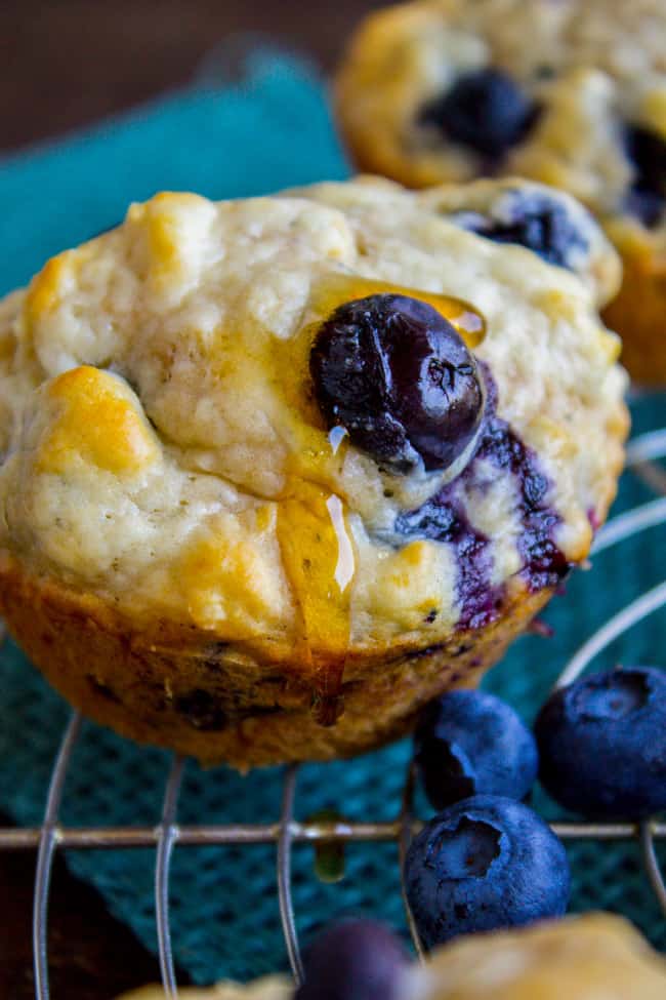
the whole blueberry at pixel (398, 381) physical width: 0.016 metres
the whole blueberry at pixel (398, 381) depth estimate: 0.147 metres
